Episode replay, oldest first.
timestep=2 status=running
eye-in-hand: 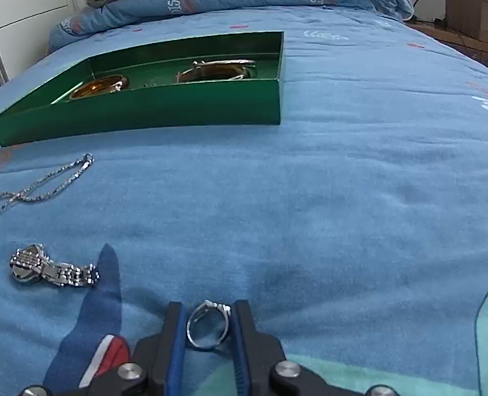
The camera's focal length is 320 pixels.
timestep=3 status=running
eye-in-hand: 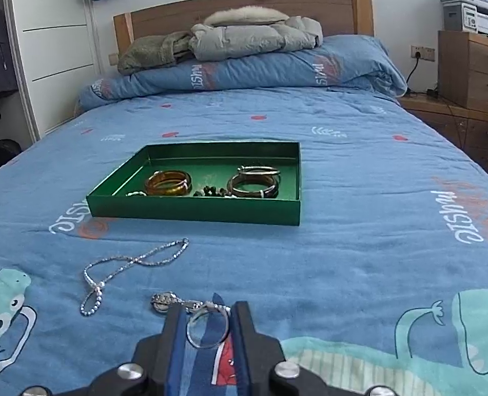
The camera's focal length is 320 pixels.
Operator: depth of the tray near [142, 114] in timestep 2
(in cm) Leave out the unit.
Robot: 23.2
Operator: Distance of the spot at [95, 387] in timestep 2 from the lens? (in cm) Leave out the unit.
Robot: 5.9
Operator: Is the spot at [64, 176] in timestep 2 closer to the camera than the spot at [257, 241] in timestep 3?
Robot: Yes
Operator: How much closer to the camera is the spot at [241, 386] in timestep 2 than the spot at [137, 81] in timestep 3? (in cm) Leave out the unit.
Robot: 130.9
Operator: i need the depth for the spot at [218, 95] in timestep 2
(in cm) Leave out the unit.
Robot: 21.7
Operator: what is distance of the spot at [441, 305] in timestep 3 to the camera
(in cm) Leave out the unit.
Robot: 24.6
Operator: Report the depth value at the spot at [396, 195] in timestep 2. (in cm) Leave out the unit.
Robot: 15.6
